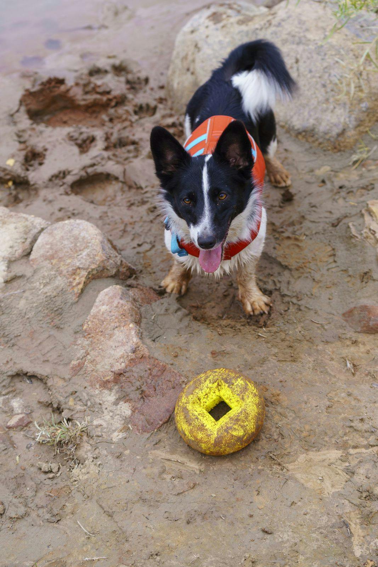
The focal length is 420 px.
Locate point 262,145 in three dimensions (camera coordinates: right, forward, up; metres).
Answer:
(0.72, 4.13, 1.35)

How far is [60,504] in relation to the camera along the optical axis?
221 centimetres

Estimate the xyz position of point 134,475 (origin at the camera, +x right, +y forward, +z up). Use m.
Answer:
(-0.29, 2.27, -1.03)

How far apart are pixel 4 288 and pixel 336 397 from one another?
2376 millimetres

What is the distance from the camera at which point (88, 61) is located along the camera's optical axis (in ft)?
21.8

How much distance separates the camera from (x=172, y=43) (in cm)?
719

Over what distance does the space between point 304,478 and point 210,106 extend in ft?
9.64

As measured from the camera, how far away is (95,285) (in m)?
3.15

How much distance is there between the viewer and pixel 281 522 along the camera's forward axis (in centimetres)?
201

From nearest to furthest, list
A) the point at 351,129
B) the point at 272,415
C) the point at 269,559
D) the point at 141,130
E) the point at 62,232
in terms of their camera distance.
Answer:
the point at 269,559
the point at 272,415
the point at 62,232
the point at 351,129
the point at 141,130

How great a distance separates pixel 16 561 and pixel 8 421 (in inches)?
30.4

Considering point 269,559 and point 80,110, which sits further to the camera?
point 80,110

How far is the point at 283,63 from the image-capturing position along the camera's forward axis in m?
3.75

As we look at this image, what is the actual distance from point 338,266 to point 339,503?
1.90m

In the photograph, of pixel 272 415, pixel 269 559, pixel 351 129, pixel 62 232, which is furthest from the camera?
pixel 351 129

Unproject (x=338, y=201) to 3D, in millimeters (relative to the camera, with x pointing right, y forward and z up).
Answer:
(1409, 3979, 769)

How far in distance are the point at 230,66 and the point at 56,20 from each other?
6710 mm

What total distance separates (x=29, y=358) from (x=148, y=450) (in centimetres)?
105

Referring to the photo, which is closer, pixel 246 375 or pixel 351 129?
pixel 246 375

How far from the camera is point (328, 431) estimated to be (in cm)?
236

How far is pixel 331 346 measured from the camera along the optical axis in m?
2.90

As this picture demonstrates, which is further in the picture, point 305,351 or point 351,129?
point 351,129

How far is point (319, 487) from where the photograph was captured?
6.96ft
